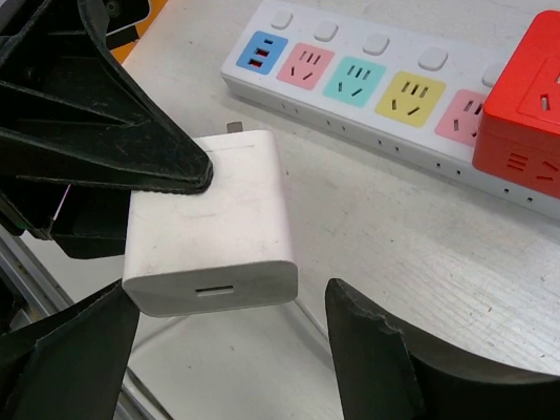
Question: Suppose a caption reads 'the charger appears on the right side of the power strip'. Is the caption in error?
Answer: yes

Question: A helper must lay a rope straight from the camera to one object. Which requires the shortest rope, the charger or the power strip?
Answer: the charger

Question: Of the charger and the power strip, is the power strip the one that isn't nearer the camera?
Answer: yes

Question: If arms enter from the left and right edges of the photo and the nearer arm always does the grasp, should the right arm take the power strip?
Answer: yes

